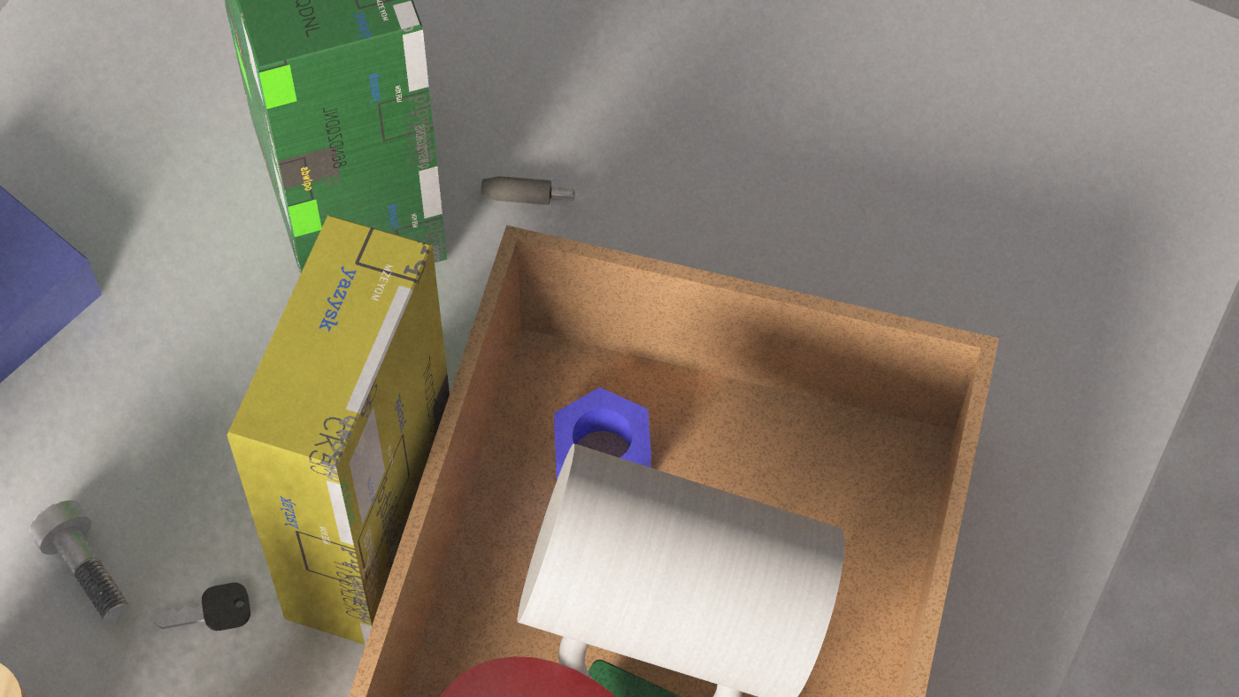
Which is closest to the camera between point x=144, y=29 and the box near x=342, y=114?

the box near x=342, y=114

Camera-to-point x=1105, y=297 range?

98.4 centimetres

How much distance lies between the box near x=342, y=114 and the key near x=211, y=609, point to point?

20.5 centimetres

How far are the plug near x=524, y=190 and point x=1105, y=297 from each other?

25.7 centimetres

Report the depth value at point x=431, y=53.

104.2 centimetres

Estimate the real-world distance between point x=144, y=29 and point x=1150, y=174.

46.2 centimetres

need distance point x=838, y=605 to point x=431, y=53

32.3 centimetres

